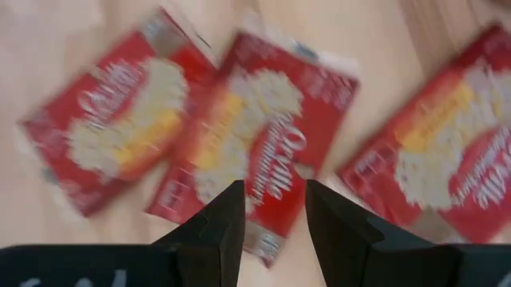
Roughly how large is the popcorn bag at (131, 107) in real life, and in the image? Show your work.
True size ~ 15.7 cm
Edge pixels: (53, 171), (201, 51)
Size in the image = sqrt((201 - 53)**2 + (171 - 51)**2) = 191 px
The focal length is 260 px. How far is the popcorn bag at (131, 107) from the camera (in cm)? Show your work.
Depth = focal length * true size / size in the image = 260 * 15.7 / 191 = 21.4 cm
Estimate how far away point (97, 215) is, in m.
0.216
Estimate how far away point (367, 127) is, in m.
0.201
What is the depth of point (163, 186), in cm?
19.2
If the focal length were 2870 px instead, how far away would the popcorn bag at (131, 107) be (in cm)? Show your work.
Depth = focal length * true size / size in the image = 2870 * 15.7 / 191 = 235.9 cm
